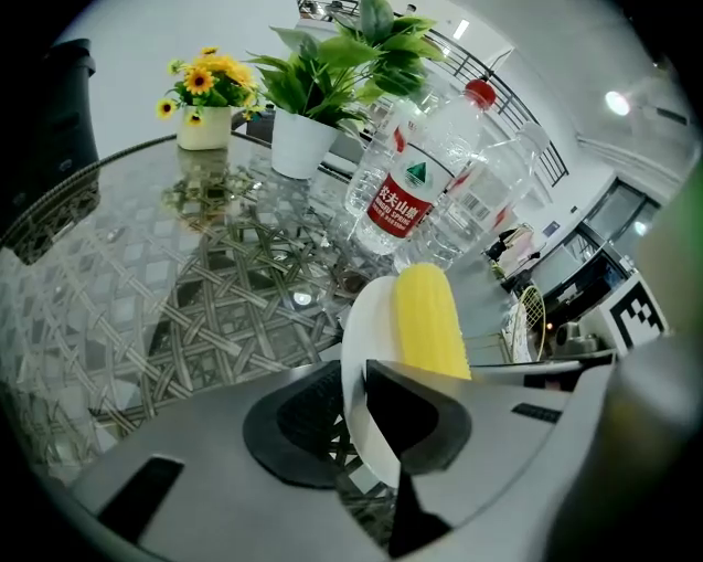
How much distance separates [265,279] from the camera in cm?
13.6

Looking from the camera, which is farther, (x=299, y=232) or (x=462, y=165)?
(x=299, y=232)

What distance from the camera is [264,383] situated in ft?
0.21

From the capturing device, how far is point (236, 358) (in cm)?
9.2

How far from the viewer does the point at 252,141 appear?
0.29 m

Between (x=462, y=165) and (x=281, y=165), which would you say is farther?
(x=281, y=165)

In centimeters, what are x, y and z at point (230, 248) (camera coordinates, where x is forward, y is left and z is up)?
(13.5, 11.3, 3.0)

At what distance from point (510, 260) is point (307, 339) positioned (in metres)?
5.79

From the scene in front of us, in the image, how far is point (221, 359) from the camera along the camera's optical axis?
0.286 ft

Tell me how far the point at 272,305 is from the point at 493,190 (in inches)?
8.54

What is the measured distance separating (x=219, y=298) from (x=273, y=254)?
0.07m

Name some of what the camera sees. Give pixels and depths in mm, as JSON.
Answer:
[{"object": "plate", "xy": [361, 330], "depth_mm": 119}, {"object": "corn", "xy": [429, 325], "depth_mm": 125}]

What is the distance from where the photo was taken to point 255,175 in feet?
0.72

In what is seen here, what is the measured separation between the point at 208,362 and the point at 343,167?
4.863 feet

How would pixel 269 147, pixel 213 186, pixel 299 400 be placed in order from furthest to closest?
pixel 269 147, pixel 213 186, pixel 299 400

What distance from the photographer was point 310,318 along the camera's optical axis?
0.14 m

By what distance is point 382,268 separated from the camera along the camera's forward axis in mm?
213

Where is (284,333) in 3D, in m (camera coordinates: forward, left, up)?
(0.118, 0.051, -0.040)
